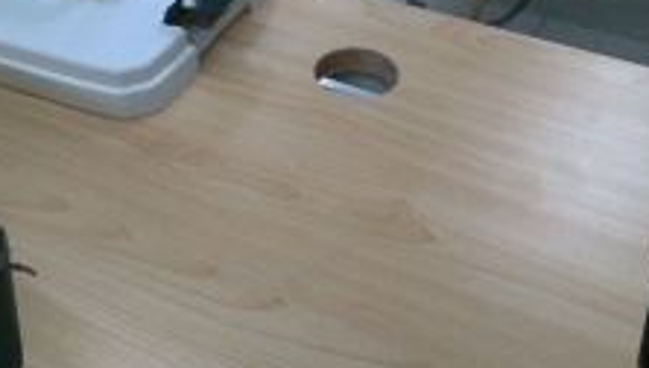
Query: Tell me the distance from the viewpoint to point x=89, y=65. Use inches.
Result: 13.1 in
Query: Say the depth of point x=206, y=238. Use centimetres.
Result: 28.8 cm
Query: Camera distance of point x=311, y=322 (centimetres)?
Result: 26.0 cm
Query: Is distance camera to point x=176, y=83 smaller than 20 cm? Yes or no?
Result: no
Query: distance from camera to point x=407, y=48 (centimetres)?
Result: 39.8 cm
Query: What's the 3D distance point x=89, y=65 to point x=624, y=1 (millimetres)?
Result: 1605 mm
